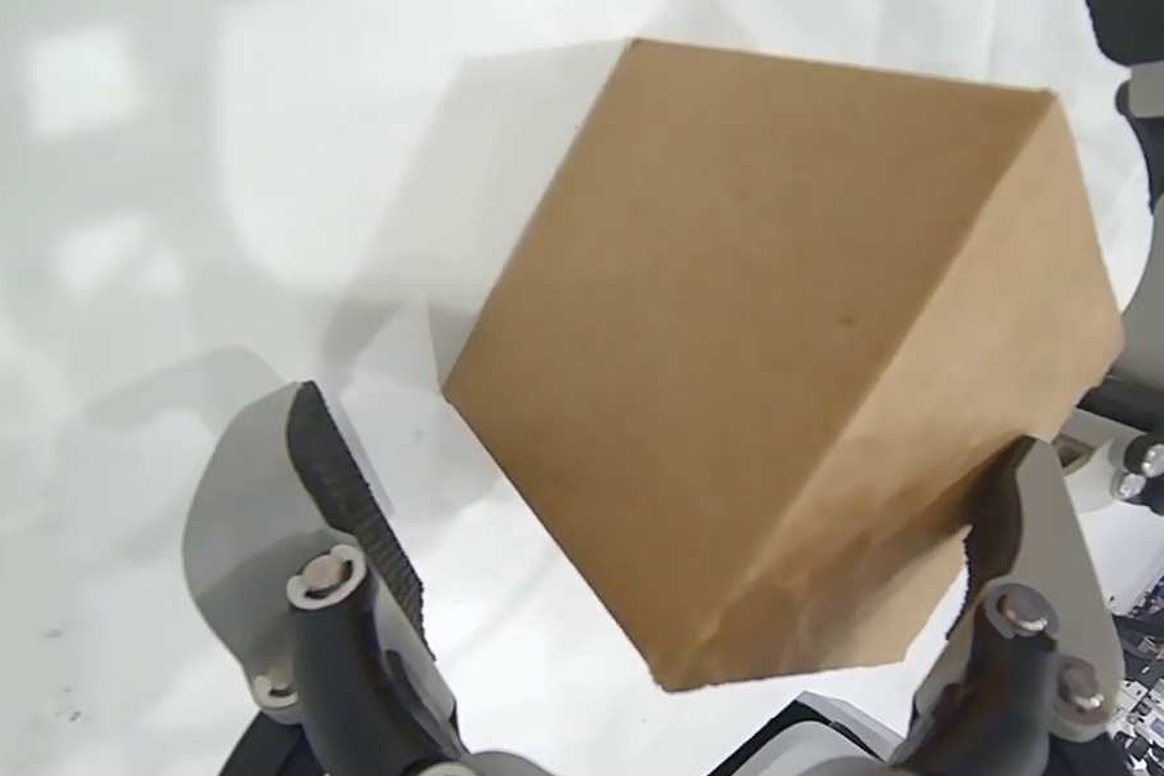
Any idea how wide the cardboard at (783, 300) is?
4 inches
